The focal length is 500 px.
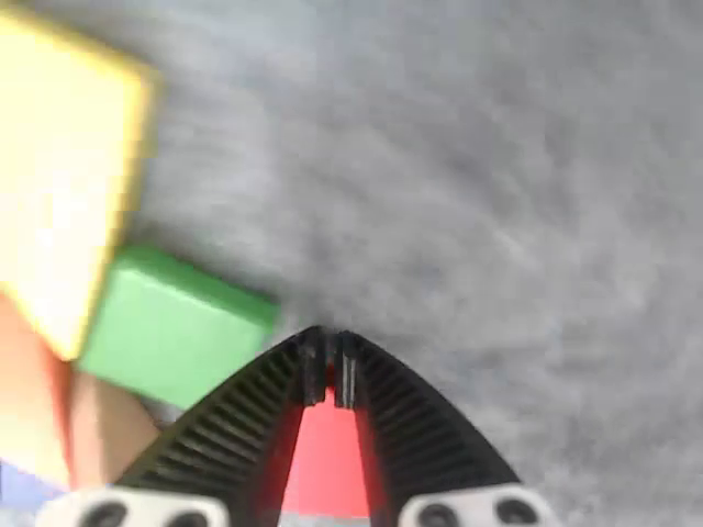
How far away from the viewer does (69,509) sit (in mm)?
70

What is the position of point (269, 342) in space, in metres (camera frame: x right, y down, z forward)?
(-0.019, 0.020, 0.122)

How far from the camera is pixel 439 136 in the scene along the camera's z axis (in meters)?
0.092

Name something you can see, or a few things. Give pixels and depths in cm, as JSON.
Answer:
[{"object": "yellow triangle", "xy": [62, 164], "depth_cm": 9.0}, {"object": "red triangle", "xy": [323, 460], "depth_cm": 13.9}]

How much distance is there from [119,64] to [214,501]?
72 mm

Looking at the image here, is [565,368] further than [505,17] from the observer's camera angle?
Yes

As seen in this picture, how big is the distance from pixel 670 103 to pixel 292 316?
0.281ft

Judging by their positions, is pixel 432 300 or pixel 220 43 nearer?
pixel 220 43

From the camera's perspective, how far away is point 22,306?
0.109m

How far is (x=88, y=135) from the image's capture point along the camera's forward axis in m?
0.087

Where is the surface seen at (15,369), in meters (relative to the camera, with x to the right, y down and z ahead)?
(-0.077, 0.026, 0.117)

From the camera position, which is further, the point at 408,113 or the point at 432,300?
the point at 432,300

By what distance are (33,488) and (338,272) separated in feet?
0.387

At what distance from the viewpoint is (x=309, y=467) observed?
140 mm

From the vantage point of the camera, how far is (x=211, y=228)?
0.106m

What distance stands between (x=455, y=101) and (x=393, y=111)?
0.036 ft

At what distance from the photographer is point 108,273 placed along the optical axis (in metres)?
0.104

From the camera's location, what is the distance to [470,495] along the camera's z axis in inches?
2.93
